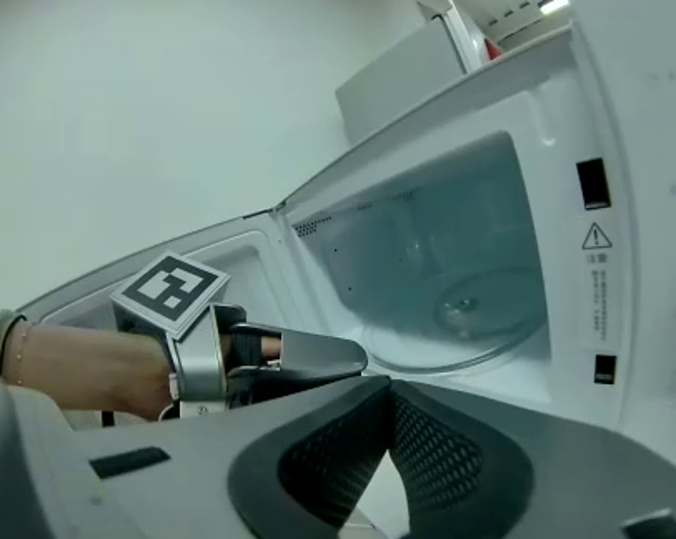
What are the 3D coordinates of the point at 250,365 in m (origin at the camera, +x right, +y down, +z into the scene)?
(-0.064, 0.068, 0.179)

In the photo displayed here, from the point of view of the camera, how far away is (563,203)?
8.4 cm

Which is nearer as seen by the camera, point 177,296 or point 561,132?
point 561,132

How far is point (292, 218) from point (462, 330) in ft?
0.83

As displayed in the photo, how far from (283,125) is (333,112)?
10.06 inches

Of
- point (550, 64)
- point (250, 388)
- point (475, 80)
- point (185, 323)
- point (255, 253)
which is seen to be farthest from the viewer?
point (255, 253)

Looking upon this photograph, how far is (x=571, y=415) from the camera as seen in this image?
0.363ft

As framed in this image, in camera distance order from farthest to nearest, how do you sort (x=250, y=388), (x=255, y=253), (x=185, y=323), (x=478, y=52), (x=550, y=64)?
1. (x=478, y=52)
2. (x=255, y=253)
3. (x=250, y=388)
4. (x=185, y=323)
5. (x=550, y=64)

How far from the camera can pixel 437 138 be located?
0.418 ft

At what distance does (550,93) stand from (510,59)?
2.6 centimetres

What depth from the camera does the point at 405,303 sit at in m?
0.41

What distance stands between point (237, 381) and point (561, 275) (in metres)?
0.21

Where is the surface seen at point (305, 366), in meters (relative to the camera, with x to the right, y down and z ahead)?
(-0.025, 0.071, 0.185)

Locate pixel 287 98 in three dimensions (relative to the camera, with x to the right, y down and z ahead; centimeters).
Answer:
(-23.6, -69.0, 93.1)

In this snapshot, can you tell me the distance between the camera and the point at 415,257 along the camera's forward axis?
18.86 inches

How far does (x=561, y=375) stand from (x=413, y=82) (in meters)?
0.88

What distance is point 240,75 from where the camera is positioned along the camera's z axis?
843mm

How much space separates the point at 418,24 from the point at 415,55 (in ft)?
2.99

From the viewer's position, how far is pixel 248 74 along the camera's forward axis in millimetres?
858

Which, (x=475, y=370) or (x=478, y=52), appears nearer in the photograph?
(x=475, y=370)

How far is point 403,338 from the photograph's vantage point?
0.31 meters

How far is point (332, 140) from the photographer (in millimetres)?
1021

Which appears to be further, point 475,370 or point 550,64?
point 475,370
